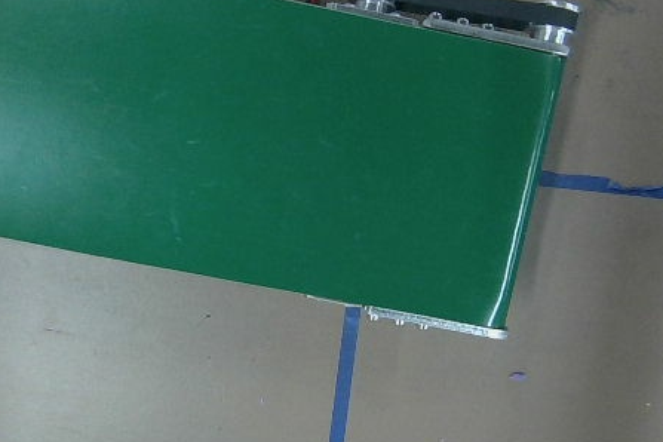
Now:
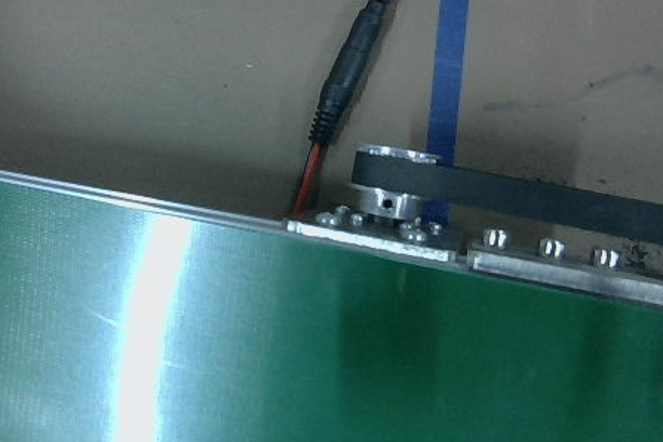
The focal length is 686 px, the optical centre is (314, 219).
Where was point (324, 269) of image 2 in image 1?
[351, 27]
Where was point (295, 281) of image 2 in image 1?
[335, 34]
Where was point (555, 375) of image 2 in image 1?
[464, 82]
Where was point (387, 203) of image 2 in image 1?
[371, 5]
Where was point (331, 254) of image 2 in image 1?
[355, 19]
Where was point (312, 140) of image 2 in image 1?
out of view
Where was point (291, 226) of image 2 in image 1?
[333, 4]
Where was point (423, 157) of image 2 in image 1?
out of view
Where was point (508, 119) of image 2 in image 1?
out of view
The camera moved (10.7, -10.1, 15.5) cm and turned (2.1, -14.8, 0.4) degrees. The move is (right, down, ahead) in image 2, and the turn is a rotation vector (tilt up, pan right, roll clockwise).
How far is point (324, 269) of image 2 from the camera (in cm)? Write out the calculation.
Match in image 1: (351, 27)
Lens distortion: small
Without the rotation = (351, 27) rotated by (-2.1, 14.8, -0.4) degrees = (533, 44)
Parallax in y = 44 − 269 = -225 px
Pixels from centre = 44 − 219 = -175 px
Depth = (focal length × move down − pixels from centre × move ahead) ÷ parallax = (686 × (-10.1) − (-175) × 15.5) ÷ (-225) = (-6928.6 − (-2712.5)) ÷ (-225) = -4216.1 ÷ (-225) = 18.7 cm
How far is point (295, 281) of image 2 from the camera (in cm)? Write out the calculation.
Match in image 1: (335, 34)
Lens distortion: small
Without the rotation = (335, 34) rotated by (-2.1, 14.8, -0.4) degrees = (516, 53)
Parallax in y = 53 − 281 = -228 px
Pixels from centre = 53 − 219 = -166 px
Depth = (focal length × move down − pixels from centre × move ahead) ÷ parallax = (686 × (-10.1) − (-166) × 15.5) ÷ (-228) = (-6928.6 − (-2573)) ÷ (-228) = -4355.6 ÷ (-228) = 19.1 cm
